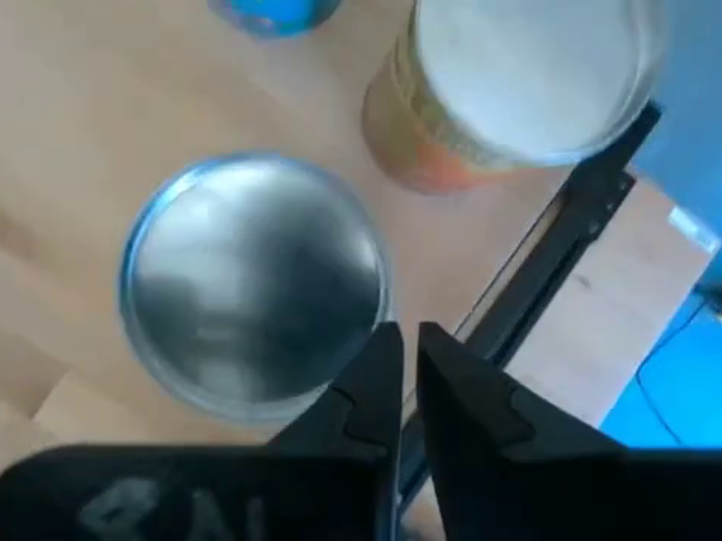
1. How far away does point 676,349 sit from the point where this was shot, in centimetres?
It's about 129.3 centimetres away.
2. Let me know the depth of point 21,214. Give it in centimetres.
Estimated at 33.4 centimetres.
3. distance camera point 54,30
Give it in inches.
It's 7.8 inches away.
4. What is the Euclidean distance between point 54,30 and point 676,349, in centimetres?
148.9 centimetres
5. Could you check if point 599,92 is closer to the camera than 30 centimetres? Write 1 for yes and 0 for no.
1
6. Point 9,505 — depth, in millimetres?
Roughly 34 millimetres from the viewpoint.
